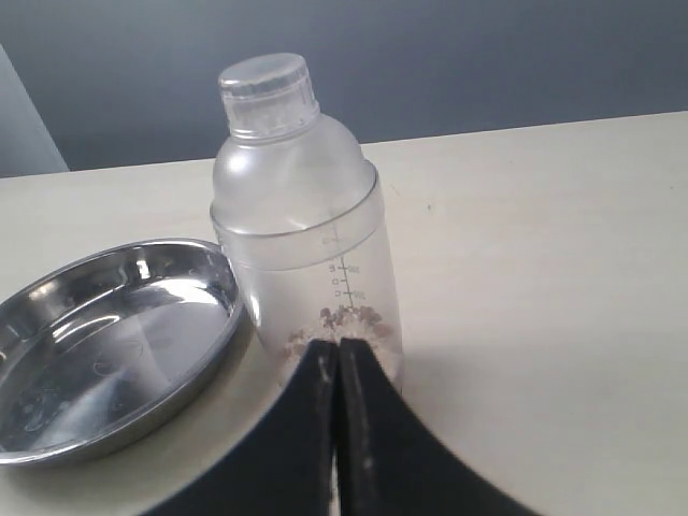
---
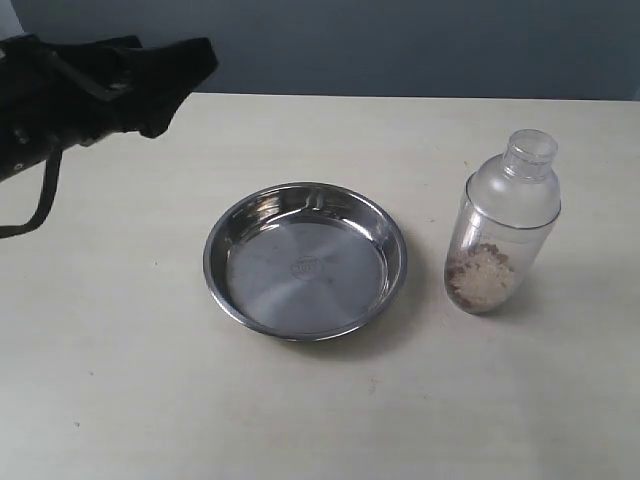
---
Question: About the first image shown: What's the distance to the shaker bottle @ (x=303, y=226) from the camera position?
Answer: approx. 221 mm

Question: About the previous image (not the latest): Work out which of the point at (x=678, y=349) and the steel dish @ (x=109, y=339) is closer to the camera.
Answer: the point at (x=678, y=349)

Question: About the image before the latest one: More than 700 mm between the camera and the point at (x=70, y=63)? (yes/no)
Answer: yes

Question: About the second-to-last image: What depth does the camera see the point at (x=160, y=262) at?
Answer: approx. 439 mm

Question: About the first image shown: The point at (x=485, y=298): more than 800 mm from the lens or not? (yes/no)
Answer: no

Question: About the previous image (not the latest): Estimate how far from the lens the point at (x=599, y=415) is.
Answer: approx. 277 mm

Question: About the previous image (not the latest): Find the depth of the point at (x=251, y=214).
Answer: approx. 222 mm

